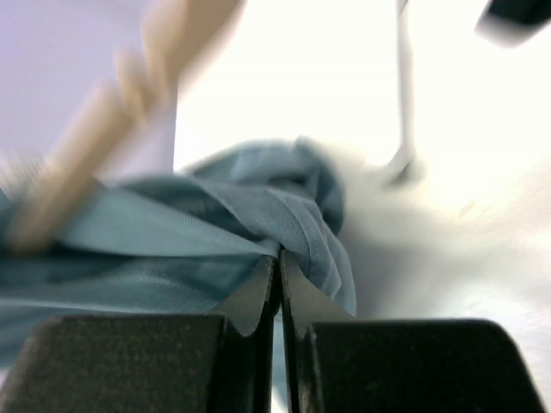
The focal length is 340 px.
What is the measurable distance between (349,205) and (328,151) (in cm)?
6.7

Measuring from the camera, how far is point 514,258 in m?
0.215

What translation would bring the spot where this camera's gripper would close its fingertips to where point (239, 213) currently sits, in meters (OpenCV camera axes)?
(-0.018, -0.017, 0.008)

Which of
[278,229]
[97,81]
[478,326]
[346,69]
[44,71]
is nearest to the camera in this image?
[478,326]

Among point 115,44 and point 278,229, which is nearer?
point 278,229

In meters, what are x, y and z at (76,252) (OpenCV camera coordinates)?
(-0.100, 0.020, 0.163)

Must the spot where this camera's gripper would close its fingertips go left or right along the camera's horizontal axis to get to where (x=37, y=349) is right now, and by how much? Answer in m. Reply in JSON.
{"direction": "left", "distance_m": 0.022}

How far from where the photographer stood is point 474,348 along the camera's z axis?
32mm

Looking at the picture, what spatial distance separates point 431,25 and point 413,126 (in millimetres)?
83

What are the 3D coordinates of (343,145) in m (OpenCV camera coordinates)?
(0.062, -0.067, 0.344)

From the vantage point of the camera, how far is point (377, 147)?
283mm

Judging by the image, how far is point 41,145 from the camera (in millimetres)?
652

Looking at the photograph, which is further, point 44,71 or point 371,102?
point 44,71

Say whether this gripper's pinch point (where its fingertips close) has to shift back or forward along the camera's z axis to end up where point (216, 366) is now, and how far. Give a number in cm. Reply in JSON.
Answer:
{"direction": "back", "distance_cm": 11.6}

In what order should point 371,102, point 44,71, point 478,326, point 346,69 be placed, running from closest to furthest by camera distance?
1. point 478,326
2. point 371,102
3. point 346,69
4. point 44,71

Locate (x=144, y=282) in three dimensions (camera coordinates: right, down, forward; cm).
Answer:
(-6.2, 3.2, 15.2)

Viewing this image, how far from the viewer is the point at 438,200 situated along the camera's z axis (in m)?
0.259

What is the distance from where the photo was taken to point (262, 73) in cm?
48.3

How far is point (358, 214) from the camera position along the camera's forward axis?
0.321 metres

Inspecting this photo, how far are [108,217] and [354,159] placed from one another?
23.7 centimetres

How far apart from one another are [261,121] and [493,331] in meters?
0.465

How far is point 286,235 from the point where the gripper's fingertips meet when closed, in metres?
0.008

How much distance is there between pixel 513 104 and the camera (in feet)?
0.729

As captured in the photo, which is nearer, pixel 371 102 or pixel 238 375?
pixel 238 375

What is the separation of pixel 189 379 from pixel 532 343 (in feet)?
0.802

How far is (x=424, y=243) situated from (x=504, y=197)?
0.215ft

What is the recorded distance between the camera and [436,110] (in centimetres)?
26.6
